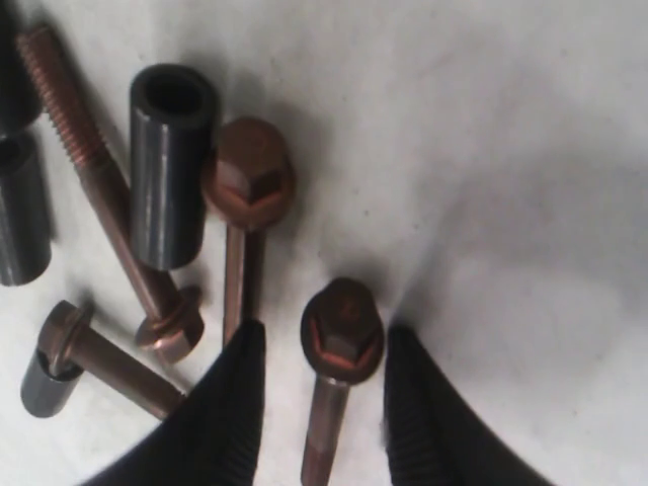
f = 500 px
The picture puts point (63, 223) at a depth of 0.144 m.
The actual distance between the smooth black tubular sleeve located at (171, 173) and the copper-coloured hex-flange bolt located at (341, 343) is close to 0.048 m.
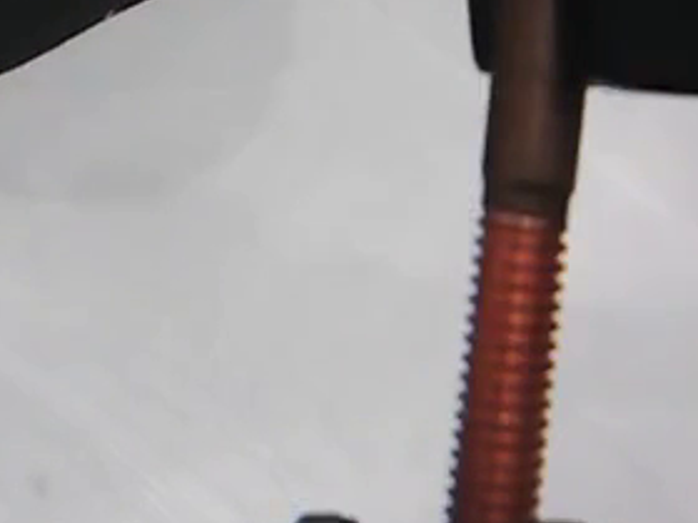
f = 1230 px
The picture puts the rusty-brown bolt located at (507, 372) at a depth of 0.103 m.
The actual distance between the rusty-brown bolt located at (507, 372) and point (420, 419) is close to 0.379 m.
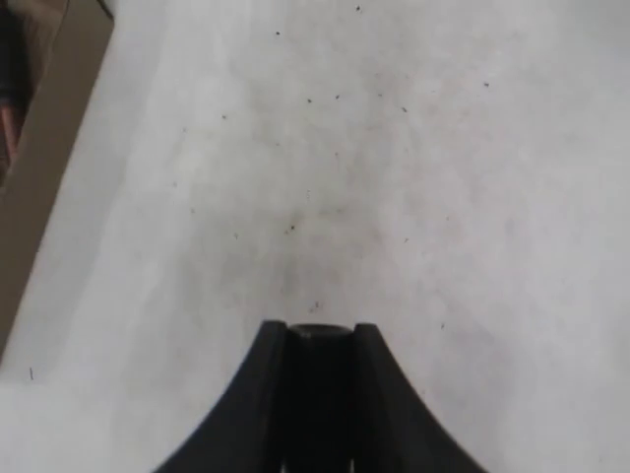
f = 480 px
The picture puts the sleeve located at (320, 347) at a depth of 0.105 m.
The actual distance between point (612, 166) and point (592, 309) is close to 0.060 m.
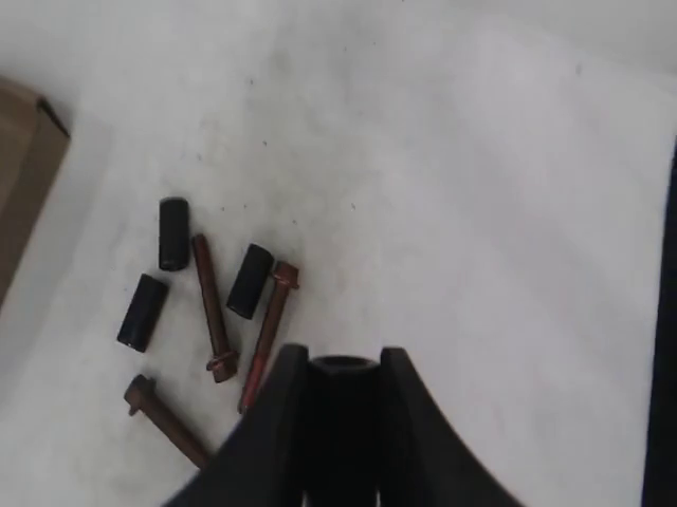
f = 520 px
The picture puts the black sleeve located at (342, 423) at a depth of 0.104 m.
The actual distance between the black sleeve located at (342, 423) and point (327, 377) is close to 0.009 m.
